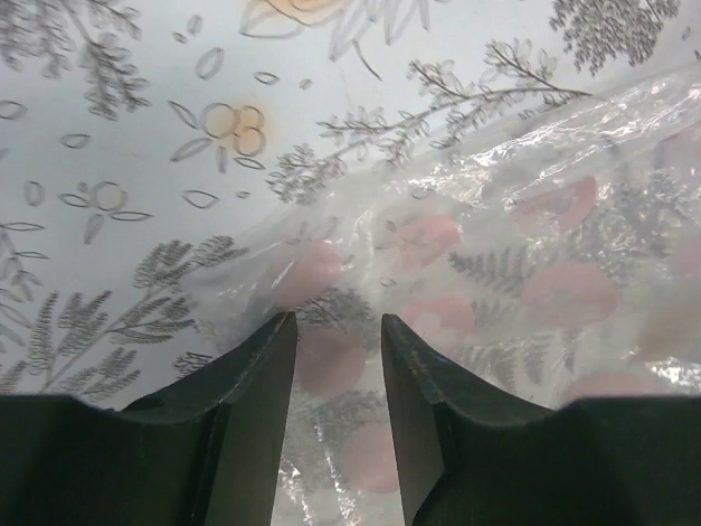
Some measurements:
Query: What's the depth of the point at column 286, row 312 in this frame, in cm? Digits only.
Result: 14.3
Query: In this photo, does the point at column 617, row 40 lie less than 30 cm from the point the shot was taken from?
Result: Yes.
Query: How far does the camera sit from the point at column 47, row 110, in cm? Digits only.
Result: 10.6
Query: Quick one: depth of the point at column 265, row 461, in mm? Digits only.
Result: 98
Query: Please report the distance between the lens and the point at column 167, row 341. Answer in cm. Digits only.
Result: 13.8
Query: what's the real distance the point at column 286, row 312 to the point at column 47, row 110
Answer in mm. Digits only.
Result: 85
